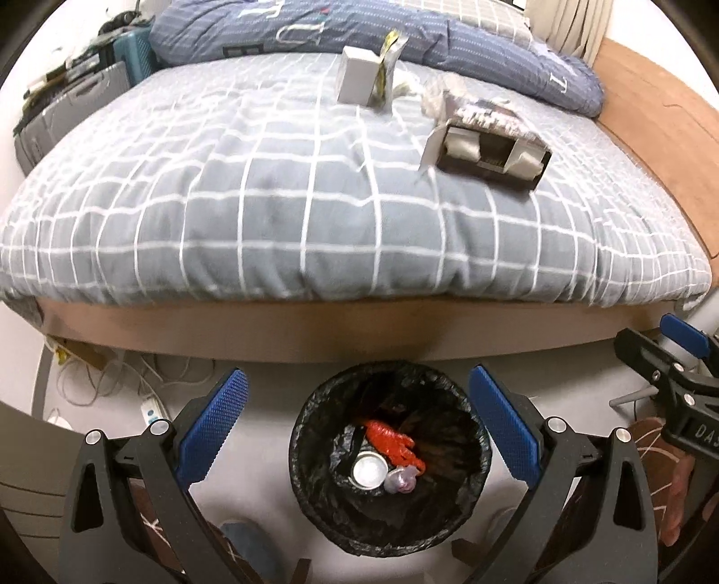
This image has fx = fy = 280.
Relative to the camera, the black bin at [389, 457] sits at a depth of 48.7 centimeters.
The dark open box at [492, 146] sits 17.1 centimeters from the camera.
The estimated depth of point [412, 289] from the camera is 20.5 centimeters.
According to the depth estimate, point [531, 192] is 20.0 centimeters from the camera.
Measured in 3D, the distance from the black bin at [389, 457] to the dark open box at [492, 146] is 54.6 centimeters.
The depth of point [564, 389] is 62.4 centimeters.
